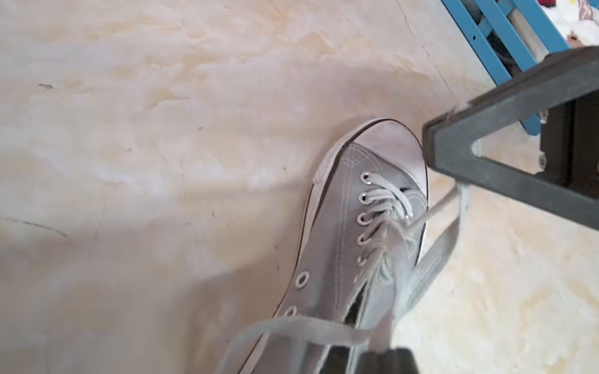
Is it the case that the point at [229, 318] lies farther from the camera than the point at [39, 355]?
Yes
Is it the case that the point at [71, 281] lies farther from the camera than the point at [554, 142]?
Yes
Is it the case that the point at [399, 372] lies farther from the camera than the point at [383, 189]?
No
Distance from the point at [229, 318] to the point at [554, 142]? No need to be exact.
Approximately 7 inches
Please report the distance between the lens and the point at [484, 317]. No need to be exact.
Approximately 11 inches
